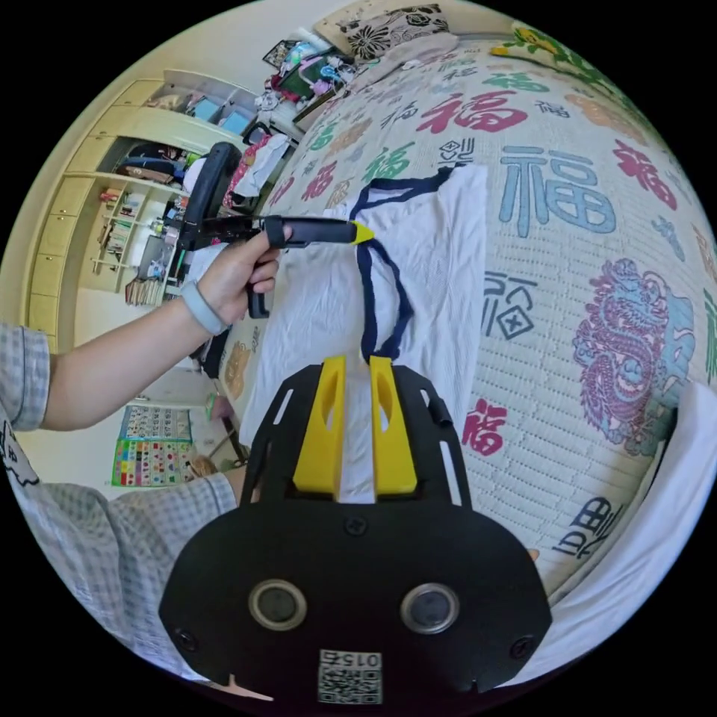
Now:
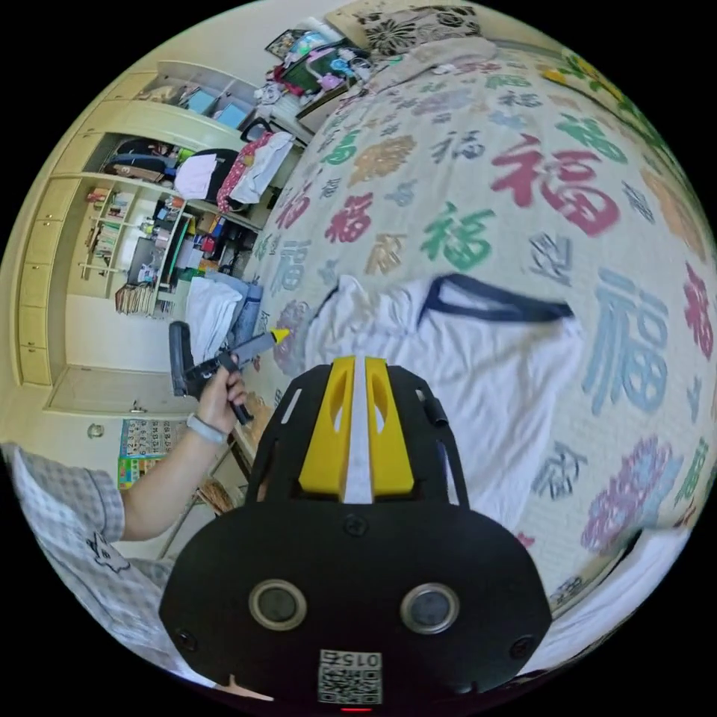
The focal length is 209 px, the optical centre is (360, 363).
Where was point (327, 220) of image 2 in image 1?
[304, 188]
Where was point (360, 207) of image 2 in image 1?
[327, 172]
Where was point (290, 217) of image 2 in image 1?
[279, 195]
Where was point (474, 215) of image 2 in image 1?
[400, 148]
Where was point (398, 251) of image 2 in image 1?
[347, 188]
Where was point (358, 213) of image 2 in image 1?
[326, 176]
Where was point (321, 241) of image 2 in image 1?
[298, 202]
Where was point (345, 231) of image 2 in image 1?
[315, 190]
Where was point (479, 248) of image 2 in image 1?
[400, 164]
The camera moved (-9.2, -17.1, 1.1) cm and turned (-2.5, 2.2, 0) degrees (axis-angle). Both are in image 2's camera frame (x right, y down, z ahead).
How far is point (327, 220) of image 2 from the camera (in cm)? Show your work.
Same point in image 1: (304, 188)
Lens distortion: too large to triangulate
Depth by eye ≈ 38.9 cm
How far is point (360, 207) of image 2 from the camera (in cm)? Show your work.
Same point in image 1: (327, 172)
Lens distortion: too large to triangulate
Depth by eye ≈ 33.6 cm
